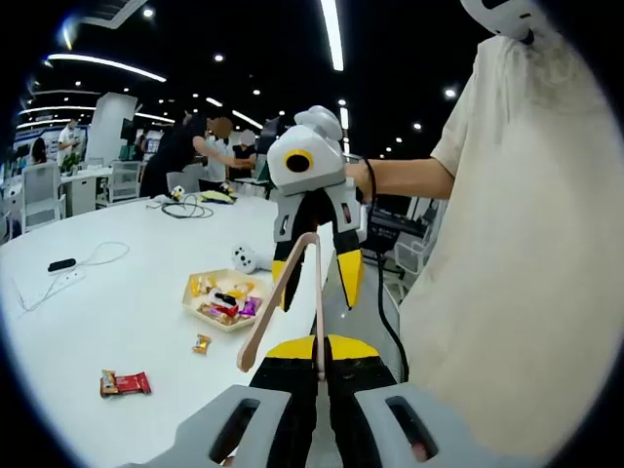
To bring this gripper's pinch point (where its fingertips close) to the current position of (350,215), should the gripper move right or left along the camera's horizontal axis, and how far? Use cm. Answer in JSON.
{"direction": "right", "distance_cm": 3.5}

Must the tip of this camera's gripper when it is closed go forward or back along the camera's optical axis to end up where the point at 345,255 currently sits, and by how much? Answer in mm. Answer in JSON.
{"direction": "forward", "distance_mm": 54}

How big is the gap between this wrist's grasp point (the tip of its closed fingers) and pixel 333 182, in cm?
14.3

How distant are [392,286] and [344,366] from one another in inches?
108.44

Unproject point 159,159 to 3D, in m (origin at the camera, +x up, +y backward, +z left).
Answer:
(0.598, -1.127, 1.176)

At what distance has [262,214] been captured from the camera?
1.317 metres

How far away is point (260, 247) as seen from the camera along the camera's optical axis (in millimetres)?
800

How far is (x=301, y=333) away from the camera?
41.0 centimetres

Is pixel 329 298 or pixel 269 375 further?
pixel 329 298

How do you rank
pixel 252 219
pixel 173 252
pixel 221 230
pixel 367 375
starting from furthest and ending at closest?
pixel 252 219, pixel 221 230, pixel 173 252, pixel 367 375

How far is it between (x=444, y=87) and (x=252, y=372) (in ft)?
11.284

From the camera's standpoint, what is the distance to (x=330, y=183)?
21.5cm

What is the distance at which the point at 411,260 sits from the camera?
2035mm

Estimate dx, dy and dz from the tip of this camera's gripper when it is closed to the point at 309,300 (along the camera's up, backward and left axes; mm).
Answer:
(-115, -417, 17)

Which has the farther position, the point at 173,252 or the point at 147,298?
the point at 173,252

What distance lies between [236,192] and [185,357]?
1849mm

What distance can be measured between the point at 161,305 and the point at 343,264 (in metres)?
0.410

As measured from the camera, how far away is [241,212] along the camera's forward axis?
122.9 centimetres

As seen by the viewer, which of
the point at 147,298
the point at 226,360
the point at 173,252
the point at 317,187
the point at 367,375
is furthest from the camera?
the point at 173,252

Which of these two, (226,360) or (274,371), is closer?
(274,371)

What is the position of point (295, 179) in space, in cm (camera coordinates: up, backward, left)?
(6.1, -20.6, 2.1)

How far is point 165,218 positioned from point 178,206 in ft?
0.852

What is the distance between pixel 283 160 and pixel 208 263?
0.503 metres

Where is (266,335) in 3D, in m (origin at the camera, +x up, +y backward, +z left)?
(-0.193, -0.375, 0.100)

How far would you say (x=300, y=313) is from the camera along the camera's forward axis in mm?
479

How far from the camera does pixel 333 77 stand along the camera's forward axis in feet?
9.116

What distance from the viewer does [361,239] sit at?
192mm
